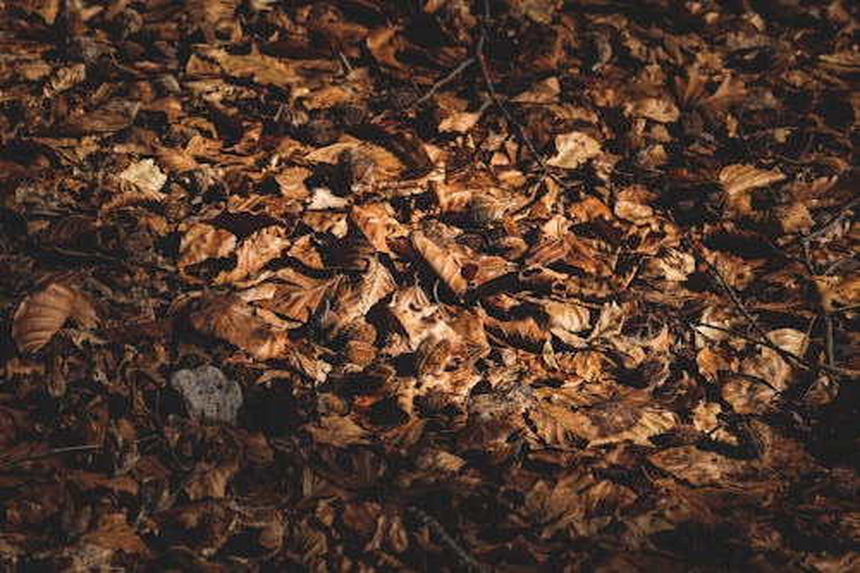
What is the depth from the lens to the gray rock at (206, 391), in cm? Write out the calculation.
Opposite edges: (172, 388), (241, 388)
Actual span across the line of sight ≈ 5.3 cm
Apparent span = 241 - 172 = 69 px
Focal length ≈ 1750 px
Depth = focal length × actual span / apparent span = 1750 × 5.3 / 69 = 134.4 cm
